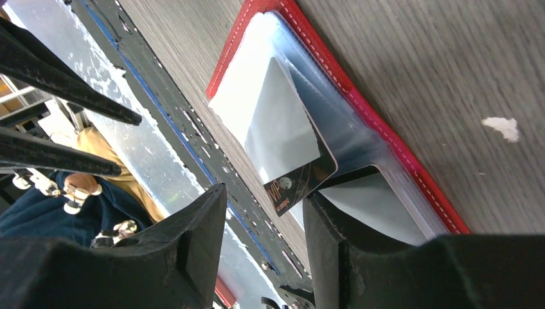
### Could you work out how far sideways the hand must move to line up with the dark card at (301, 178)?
Just about 0.018 metres right.

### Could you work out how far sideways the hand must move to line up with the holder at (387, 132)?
Just about 0.050 metres right.

